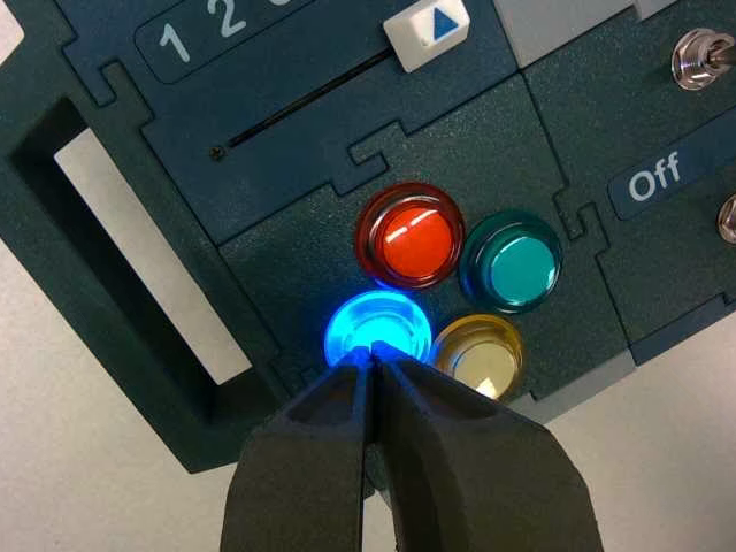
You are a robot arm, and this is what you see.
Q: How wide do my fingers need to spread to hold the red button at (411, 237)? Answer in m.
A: 0.032m
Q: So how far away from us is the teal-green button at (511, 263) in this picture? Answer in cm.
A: 14.6cm
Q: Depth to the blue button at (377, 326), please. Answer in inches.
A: 5.7in
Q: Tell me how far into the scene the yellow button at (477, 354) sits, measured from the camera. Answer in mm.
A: 154mm
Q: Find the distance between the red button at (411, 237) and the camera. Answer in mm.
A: 140mm
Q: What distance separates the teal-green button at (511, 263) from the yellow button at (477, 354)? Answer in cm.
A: 3.0cm
